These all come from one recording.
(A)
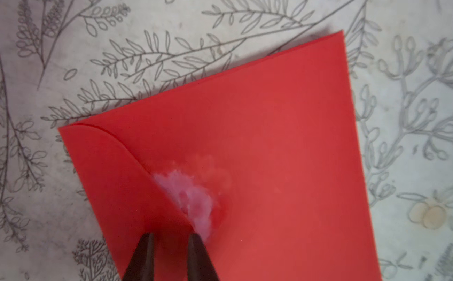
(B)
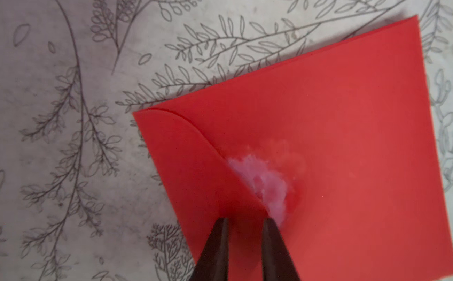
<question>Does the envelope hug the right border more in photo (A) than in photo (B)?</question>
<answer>no</answer>
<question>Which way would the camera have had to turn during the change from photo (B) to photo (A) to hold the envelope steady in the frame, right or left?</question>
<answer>left</answer>
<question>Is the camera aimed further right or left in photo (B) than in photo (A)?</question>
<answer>left</answer>
